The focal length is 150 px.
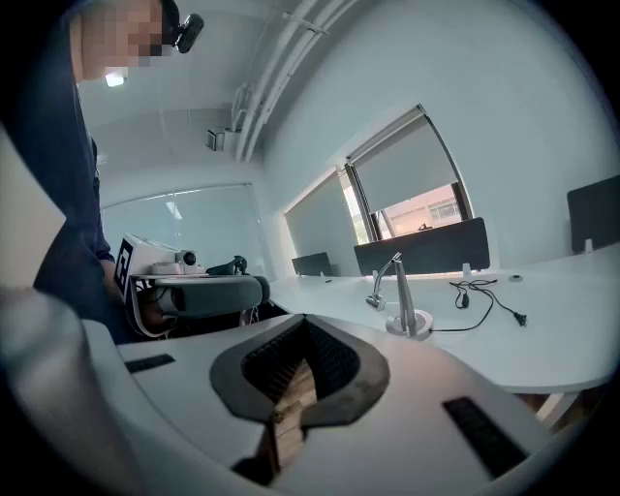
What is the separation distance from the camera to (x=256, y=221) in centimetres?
209.5

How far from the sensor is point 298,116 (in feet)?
4.209

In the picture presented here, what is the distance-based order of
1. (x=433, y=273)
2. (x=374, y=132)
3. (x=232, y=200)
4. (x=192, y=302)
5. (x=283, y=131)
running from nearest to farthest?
(x=192, y=302) < (x=433, y=273) < (x=374, y=132) < (x=283, y=131) < (x=232, y=200)

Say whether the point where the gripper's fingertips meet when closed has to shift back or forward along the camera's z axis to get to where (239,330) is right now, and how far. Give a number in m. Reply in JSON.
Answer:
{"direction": "back", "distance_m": 0.029}

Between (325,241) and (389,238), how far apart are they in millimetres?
870

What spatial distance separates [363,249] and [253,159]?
230.4 cm

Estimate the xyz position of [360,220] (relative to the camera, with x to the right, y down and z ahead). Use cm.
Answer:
(46.2, -22.9, 125.5)

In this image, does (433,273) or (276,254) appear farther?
(276,254)

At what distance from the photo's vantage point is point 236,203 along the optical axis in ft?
6.488

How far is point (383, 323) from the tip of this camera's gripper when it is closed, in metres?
0.501

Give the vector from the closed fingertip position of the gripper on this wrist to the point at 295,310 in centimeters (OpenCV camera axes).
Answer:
(-7.2, 33.2, 72.1)

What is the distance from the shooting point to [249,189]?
209.6 centimetres

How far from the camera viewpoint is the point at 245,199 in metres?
2.052

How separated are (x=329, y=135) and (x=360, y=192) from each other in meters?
0.557

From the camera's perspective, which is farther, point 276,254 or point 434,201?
point 276,254

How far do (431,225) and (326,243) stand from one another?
3.394 feet

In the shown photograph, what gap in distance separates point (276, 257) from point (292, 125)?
1.765m

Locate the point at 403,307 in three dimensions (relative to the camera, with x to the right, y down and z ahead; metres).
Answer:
(0.285, 0.187, 0.379)

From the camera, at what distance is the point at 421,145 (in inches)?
27.46

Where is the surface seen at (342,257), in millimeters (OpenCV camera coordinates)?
(335, 113, 1447)

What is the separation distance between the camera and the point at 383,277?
934 millimetres

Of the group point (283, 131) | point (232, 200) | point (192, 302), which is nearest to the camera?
point (192, 302)

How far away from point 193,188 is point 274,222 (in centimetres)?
129.9

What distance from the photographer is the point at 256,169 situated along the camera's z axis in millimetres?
2175

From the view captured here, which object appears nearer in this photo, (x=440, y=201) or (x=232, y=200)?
(x=440, y=201)

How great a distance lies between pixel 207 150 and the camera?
5.820 ft

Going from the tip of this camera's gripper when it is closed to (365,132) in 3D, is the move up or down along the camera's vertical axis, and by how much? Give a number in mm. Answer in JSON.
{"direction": "up", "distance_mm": 873}
